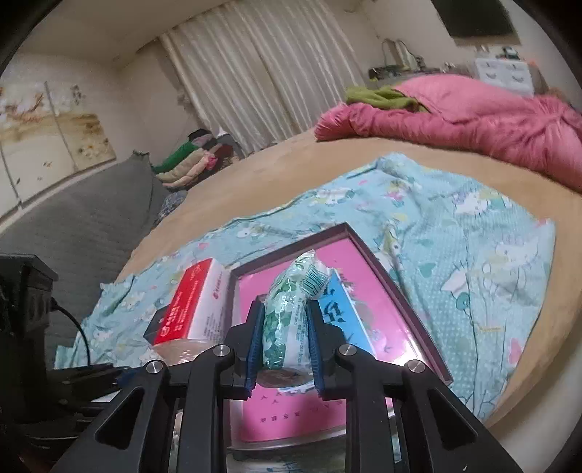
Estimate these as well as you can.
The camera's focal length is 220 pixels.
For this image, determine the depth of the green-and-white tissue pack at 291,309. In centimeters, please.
10.9
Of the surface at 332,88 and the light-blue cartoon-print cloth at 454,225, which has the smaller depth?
light-blue cartoon-print cloth at 454,225
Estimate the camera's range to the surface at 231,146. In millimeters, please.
2445
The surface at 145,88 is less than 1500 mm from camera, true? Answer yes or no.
no
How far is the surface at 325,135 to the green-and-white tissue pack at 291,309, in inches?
45.0
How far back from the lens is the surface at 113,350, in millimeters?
406
